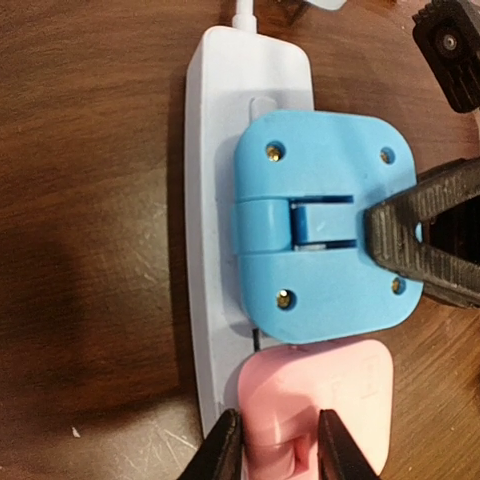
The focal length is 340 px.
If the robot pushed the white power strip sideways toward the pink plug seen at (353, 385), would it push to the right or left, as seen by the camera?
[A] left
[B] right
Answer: B
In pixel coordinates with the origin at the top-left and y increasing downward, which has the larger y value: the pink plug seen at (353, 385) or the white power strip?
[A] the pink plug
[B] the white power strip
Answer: A
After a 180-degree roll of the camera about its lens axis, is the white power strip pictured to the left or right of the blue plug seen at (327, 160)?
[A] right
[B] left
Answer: A
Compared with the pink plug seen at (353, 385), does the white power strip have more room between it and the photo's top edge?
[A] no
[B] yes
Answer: A
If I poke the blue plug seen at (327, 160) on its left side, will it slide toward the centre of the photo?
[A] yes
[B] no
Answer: B
